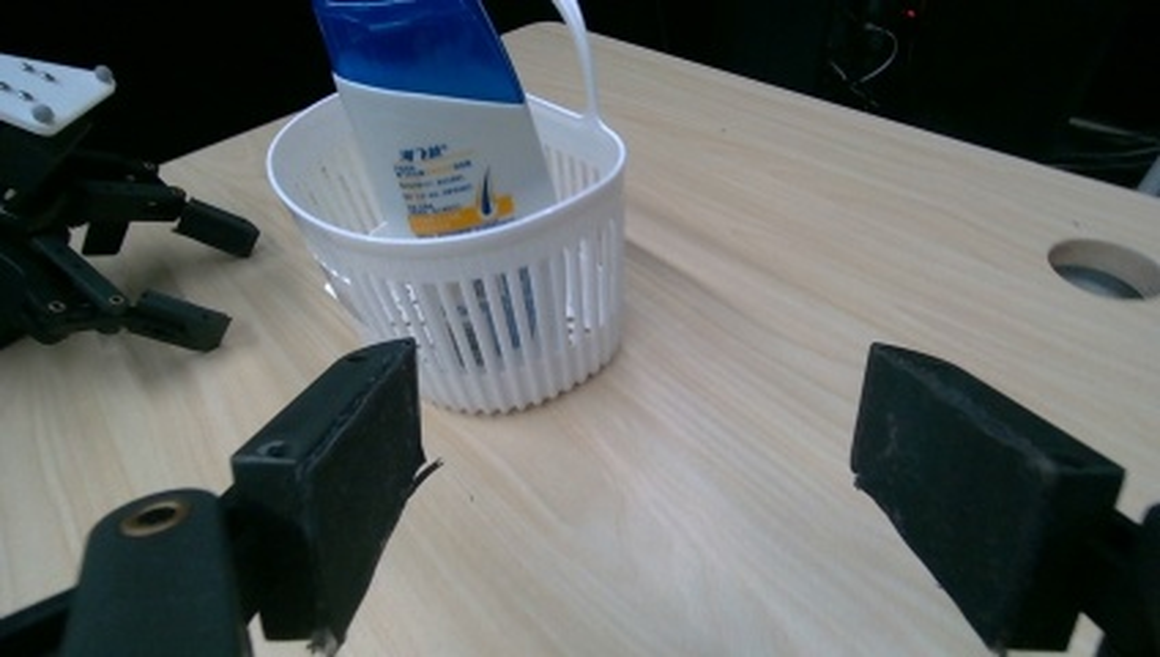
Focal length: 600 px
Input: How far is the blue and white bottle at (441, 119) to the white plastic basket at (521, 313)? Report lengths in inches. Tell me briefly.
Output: 3.0 inches
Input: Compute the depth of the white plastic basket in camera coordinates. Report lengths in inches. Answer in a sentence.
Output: That's 8.8 inches.
